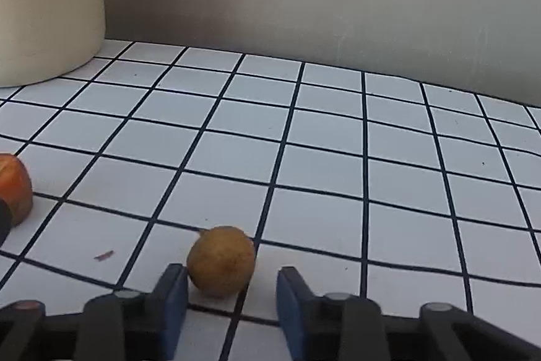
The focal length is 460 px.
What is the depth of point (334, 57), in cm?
38.7
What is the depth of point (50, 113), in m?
0.285
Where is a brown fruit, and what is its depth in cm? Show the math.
Pixel: (221, 256)
Endpoints: (202, 292), (242, 231)
Apparent size = √((242 - 202)² + (292 - 231)²) = 73 px
Physical size ≈ 2.7 cm
Distance from the camera = focal length × physical size / apparent size = 460 × 2.7 / 73 = 17.0 cm
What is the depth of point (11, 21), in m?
0.281
